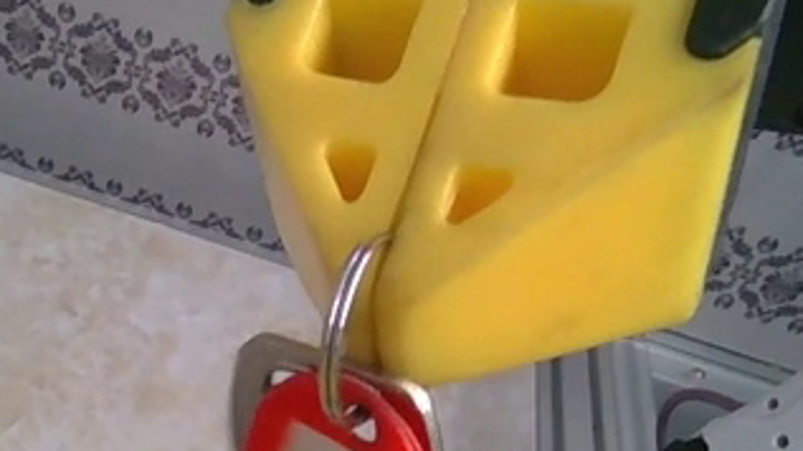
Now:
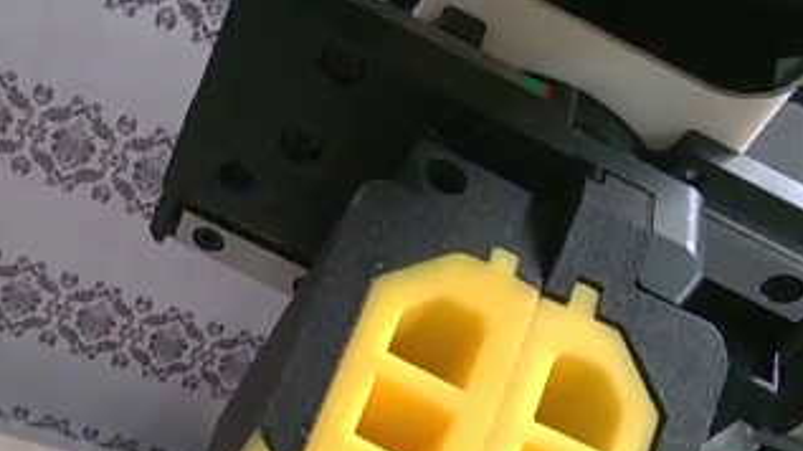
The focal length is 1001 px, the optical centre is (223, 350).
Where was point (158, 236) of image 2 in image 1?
moved
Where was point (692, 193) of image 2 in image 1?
out of view
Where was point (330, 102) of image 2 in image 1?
moved
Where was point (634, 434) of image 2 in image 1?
moved
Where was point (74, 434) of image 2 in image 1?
hidden
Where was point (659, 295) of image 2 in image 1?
out of view
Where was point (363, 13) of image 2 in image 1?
moved
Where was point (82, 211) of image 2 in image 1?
hidden
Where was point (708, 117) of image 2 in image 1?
out of view
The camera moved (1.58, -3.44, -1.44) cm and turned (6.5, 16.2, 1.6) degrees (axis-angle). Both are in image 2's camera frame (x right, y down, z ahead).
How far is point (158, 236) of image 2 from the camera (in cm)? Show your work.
Match in image 1: it moved, so can't triangulate
Estimated depth: about 18.5 cm
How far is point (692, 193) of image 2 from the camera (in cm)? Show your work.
Match in image 1: out of view, so can't triangulate
Estimated depth: about 13.6 cm
